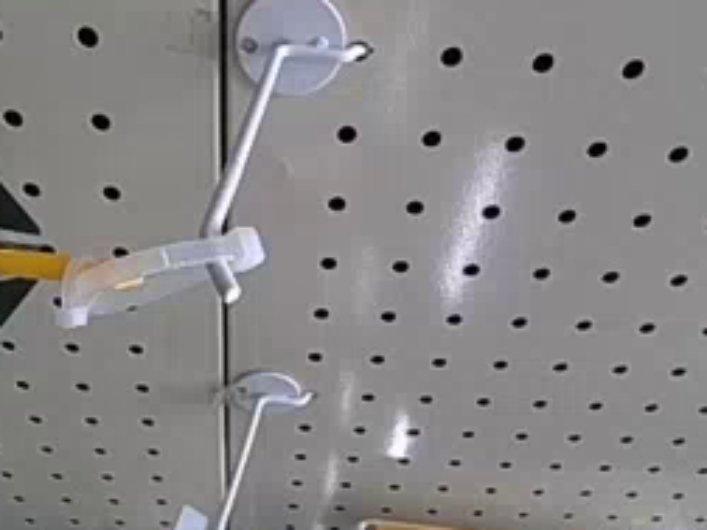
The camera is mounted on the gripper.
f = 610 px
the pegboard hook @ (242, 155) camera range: 5.4 inches.
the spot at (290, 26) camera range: 6.9 inches.
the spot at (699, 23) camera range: 7.6 inches.
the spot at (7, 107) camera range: 7.3 inches.
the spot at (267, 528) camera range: 15.6 inches.
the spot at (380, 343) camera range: 11.0 inches.
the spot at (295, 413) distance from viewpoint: 12.2 inches.
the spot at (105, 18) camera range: 6.8 inches.
